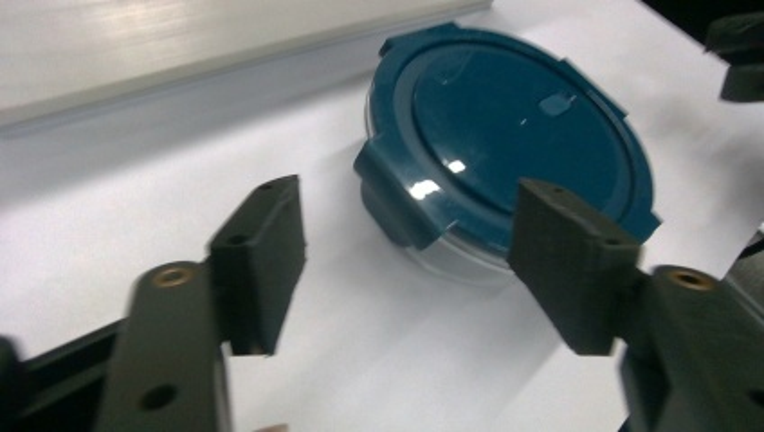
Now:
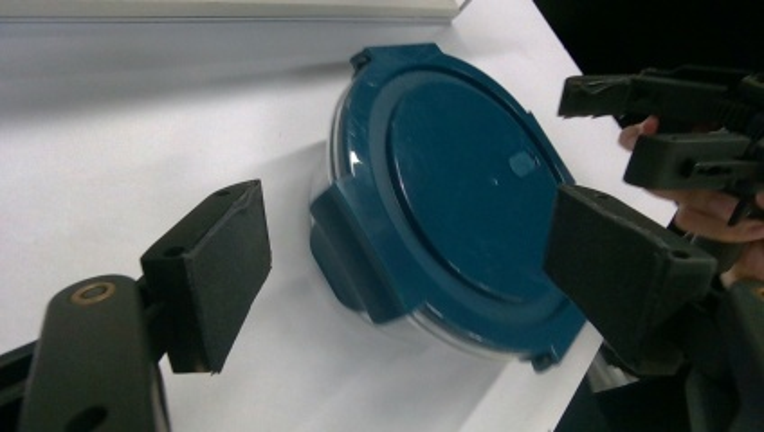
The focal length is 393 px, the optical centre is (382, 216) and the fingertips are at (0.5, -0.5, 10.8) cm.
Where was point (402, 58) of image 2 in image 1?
[421, 39]
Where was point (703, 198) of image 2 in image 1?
out of view
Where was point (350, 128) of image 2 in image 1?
[377, 101]
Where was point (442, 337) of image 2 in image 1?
[481, 257]
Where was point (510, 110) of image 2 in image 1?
[540, 61]
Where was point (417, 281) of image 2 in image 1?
[447, 208]
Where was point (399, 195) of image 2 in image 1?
[424, 143]
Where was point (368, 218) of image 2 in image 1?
[396, 162]
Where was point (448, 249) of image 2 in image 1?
[476, 182]
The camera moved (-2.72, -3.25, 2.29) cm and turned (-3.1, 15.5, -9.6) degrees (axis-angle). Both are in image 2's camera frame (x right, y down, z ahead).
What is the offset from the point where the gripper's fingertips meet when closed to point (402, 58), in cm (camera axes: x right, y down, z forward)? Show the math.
Same point in image 1: (421, 39)
Lens distortion: small
Corrected for the turn = (421, 39) rotated by (3.1, -15.5, 9.6) degrees = (346, 13)
Parallax in x = 346 − 402 = -56 px
Pixels from centre = 346 − 382 = -36 px
Depth = (focal length × move right − pixels from centre × move ahead) ÷ parallax = (393 × (-2.72) − (-36) × 2.29) ÷ (-56) = (-1068.96 − (-82.44)) ÷ (-56) = -986.52 ÷ (-56) = 17.6 cm
Right of the camera = (x − centre x) × depth ÷ focal length = (402 − 382) × 17.6 ÷ 393 = 0.9 cm
Down from the camera = (y − centre y) × depth ÷ focal length = (58 − 216) × 17.6 ÷ 393 = -7.1 cm
Offset = (right, down, depth) − fingertips = (0.9, -7.1, 17.6) − (0.5, -0.5, 10.8) = (0.4, -6.6, 6.8) cm
Would the fingertips close on that exact spot? no
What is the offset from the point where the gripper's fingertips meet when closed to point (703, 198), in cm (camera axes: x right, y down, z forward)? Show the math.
Same point in image 1: out of view, so can't triangulate
Estimated depth ≈ 20.6 cm
Right of the camera ≈ 17.1 cm
Down from the camera ≈ -0.9 cm
Offset = (right, down, depth) − fingertips = (17.1, -0.9, 20.6) − (0.5, -0.5, 10.8) = (16.6, -0.4, 9.8) cm
Would the fingertips close on that exact spot? no
